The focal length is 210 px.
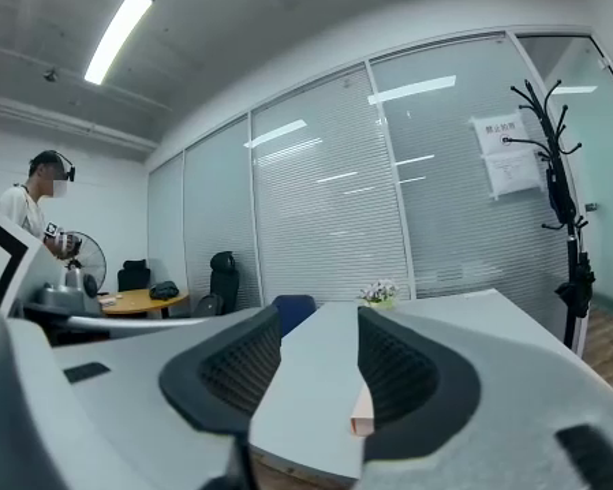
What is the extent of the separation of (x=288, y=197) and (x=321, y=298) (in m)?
0.73

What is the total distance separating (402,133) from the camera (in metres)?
1.03

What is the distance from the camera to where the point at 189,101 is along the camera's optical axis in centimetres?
214.1

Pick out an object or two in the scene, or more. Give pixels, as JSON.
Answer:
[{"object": "folder", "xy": [361, 412]}]

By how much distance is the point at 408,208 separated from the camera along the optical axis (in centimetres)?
106.7

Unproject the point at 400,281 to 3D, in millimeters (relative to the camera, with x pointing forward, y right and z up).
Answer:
(1121, 533, -224)

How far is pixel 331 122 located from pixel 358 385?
4.681 feet

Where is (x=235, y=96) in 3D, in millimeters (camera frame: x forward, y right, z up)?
(1685, -748, 1471)

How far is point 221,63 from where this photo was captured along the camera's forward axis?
182.0 centimetres

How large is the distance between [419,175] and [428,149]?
164 millimetres

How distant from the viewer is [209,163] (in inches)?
73.99

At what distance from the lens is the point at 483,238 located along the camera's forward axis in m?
0.88

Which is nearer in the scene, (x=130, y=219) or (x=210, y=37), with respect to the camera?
(x=210, y=37)

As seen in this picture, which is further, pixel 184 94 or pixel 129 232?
pixel 129 232

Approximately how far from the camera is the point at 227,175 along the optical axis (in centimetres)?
174.3

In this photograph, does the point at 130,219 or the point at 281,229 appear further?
the point at 130,219

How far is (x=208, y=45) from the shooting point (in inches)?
69.53

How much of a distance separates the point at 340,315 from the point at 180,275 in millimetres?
1963
